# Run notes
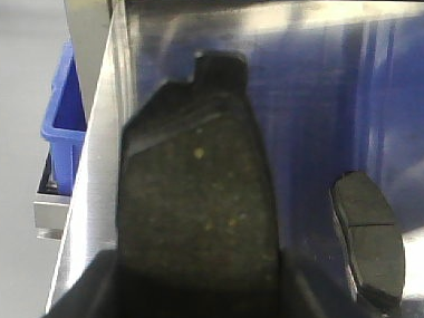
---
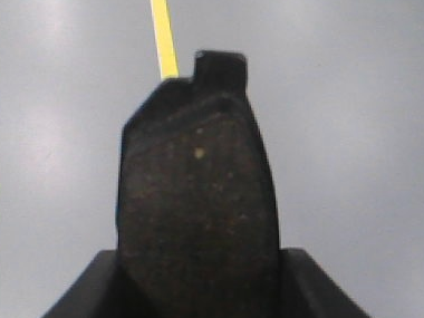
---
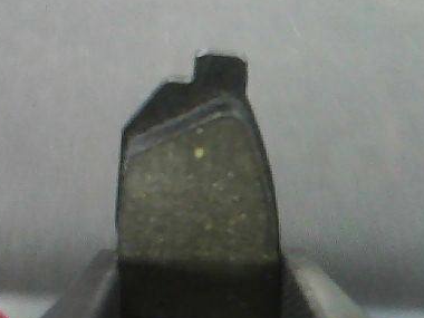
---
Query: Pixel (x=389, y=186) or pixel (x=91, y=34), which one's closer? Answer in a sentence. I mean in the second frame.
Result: Pixel (x=389, y=186) is in front.
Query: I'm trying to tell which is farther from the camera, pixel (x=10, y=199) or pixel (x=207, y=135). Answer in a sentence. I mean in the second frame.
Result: The more distant is pixel (x=10, y=199).
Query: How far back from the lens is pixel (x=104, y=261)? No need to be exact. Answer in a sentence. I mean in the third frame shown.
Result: That's 115 mm.
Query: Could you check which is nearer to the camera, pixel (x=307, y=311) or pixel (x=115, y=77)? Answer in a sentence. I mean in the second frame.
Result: That's pixel (x=307, y=311).
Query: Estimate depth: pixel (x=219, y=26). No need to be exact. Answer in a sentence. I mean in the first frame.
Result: The depth is 530 mm.
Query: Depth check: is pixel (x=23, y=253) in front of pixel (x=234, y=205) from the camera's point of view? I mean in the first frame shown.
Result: No.
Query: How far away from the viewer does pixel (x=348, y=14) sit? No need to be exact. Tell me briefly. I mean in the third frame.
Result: About 563 mm from the camera.
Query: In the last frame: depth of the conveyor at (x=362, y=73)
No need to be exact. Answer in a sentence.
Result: It's roughly 493 mm from the lens.
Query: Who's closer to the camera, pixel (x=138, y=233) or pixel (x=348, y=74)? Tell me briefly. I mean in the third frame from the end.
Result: Pixel (x=138, y=233), it seems.
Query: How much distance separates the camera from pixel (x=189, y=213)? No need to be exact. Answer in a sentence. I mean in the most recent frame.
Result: I'd say 112 mm.
